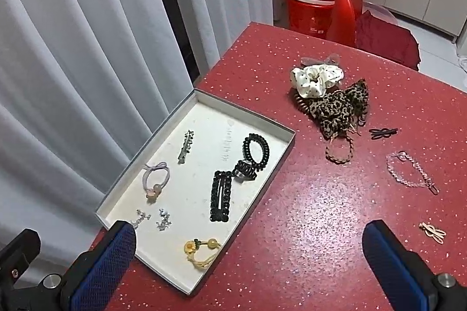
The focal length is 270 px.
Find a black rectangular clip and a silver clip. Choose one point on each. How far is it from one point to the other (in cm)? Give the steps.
Black rectangular clip: pixel (221, 196), depth ≈ 39.9 cm
Silver clip: pixel (185, 147), depth ≈ 45.3 cm
Offset in the image plane ≈ 10.0 cm
Depth offset = 45.3 - 39.9 = 5.4 cm
Total distance = √(offset in the image plane² + depth offset²) = √(10.0² + 5.4²) = 11.4 cm
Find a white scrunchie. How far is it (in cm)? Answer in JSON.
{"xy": [316, 78], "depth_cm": 47.8}
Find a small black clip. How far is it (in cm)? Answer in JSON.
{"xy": [383, 133], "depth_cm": 43.4}
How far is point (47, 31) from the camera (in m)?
0.334
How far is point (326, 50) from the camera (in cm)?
56.1
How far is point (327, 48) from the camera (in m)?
0.566
